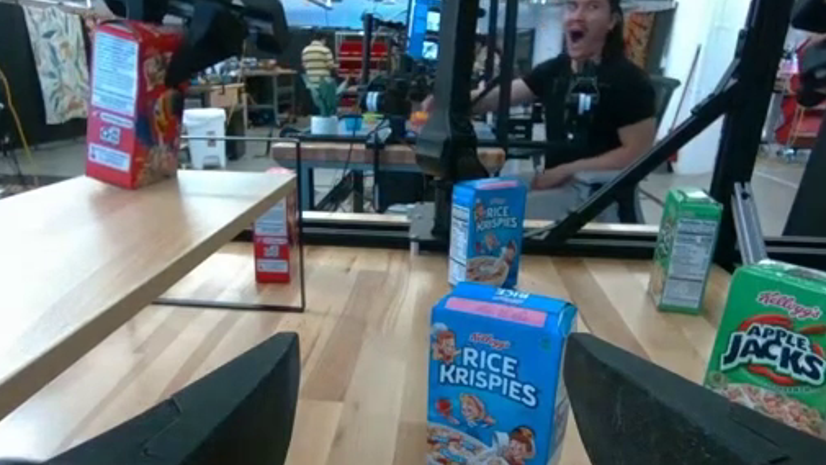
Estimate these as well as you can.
(1) If the photo were flipped vertically, which side would the red box @ (128, 99) be on, right or left?
Solution: Left.
(2) Imagine wiping the image blank with a sideways stroke beginning at the right border. Does the red box @ (128, 99) vanish ahead of the centre point?
Solution: No.
